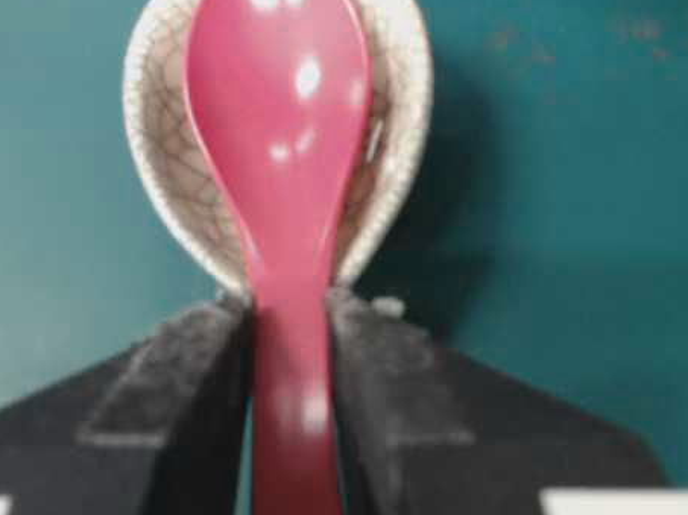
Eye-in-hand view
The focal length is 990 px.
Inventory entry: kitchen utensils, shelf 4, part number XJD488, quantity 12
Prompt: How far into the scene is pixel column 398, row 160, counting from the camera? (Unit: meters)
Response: 0.178 m

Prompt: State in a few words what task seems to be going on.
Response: Picking up or placing a spoon

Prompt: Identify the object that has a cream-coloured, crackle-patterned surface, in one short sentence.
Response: It looks like a ceramic spoon rest or small dish.

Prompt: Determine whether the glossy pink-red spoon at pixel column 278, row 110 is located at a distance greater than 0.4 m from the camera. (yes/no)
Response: no

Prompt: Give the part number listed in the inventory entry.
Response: XJD488

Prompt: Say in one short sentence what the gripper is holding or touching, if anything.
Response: The gripper's dark fingers are on either side of the handle of a pink-red spoon and seem to be gripping it.

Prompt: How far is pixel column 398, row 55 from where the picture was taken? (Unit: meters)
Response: 0.186 m

